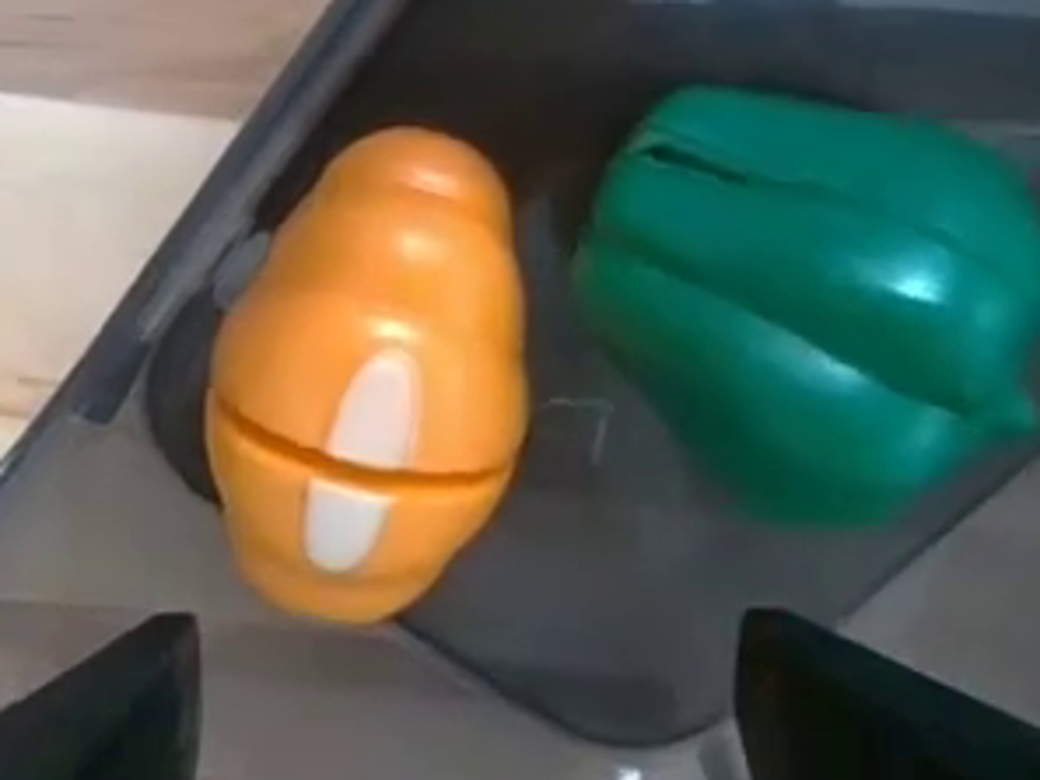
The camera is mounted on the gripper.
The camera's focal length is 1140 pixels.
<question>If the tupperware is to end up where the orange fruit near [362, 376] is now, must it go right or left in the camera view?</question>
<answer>right</answer>
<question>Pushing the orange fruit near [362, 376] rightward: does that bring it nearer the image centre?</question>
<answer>yes</answer>
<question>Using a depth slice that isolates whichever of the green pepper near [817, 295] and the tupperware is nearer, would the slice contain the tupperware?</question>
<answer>no</answer>
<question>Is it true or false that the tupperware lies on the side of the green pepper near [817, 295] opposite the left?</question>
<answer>false</answer>
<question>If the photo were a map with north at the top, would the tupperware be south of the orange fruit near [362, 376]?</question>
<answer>yes</answer>
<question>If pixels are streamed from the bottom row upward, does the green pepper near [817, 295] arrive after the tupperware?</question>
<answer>yes</answer>
